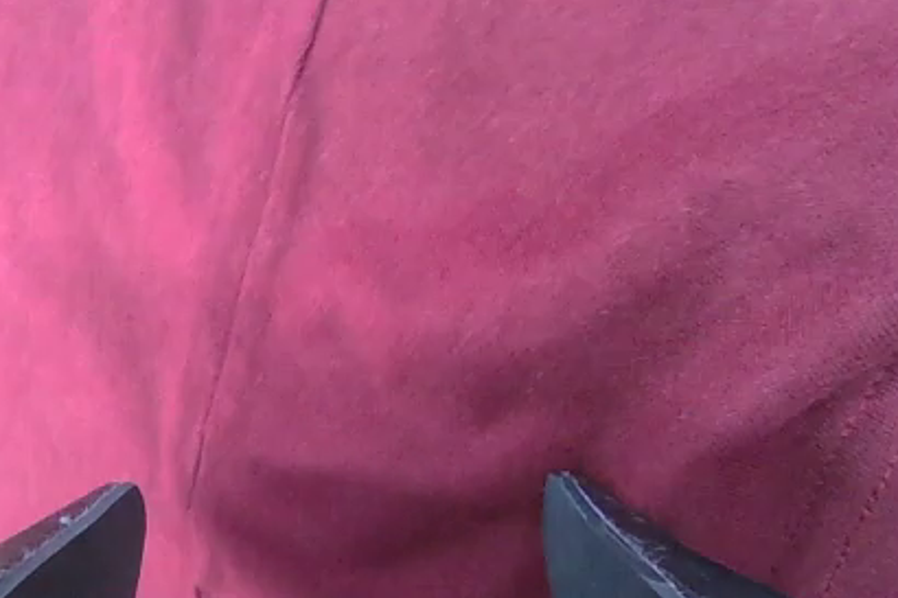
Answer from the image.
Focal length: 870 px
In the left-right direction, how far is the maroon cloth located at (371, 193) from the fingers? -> My estimate is 0.5 cm to the right.
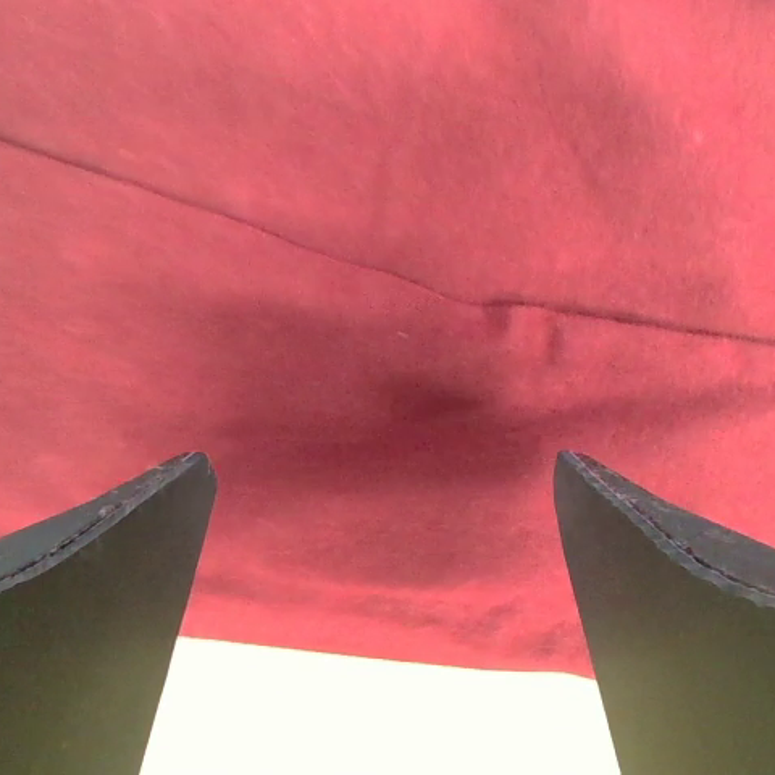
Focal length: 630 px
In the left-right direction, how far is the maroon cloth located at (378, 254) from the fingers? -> My estimate is 0.1 cm to the left.
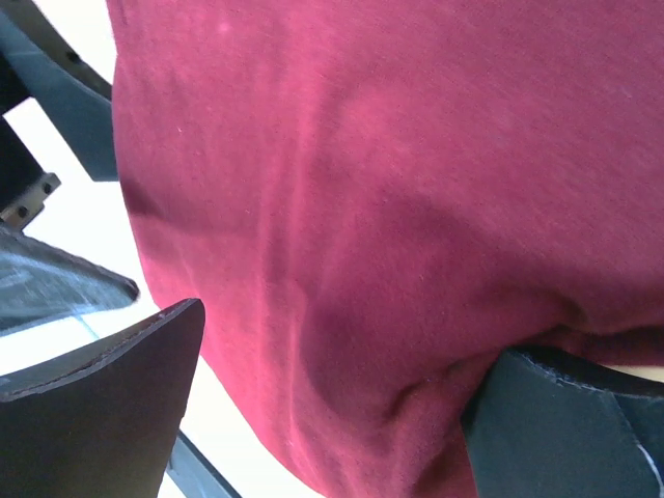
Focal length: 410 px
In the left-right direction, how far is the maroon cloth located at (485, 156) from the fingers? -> My estimate is 3.7 cm to the right.
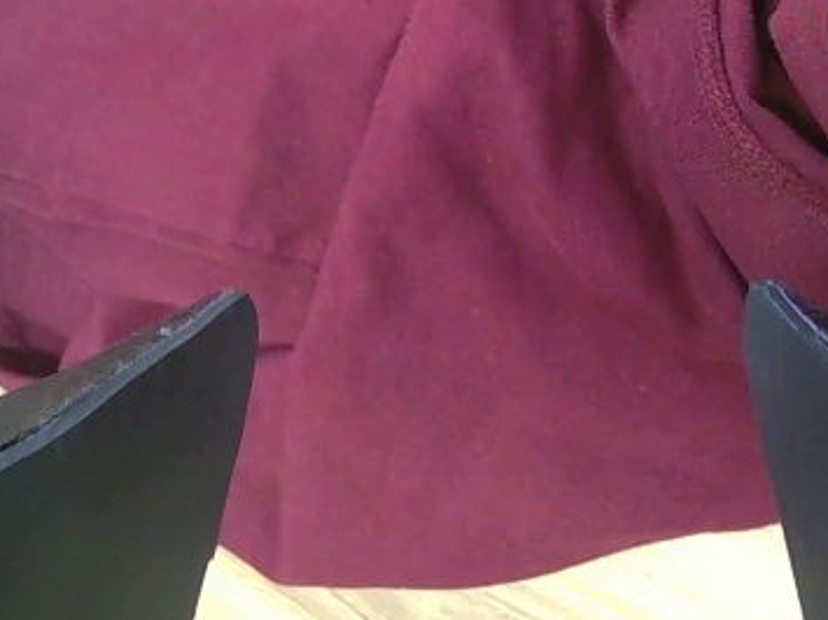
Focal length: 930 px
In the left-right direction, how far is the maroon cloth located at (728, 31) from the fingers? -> My estimate is 4.2 cm to the right.
